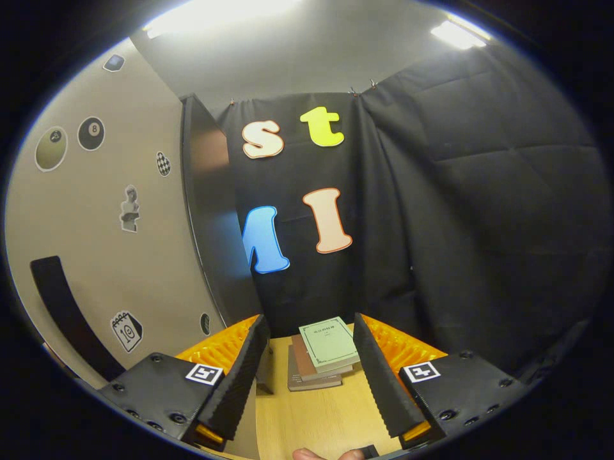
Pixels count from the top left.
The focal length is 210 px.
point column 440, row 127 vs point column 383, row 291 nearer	Point column 440, row 127
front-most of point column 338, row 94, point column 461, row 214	Point column 461, row 214
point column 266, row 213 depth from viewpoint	645 millimeters
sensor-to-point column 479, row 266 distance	424 millimeters
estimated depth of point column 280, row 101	730 millimeters
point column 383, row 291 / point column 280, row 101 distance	987 millimeters
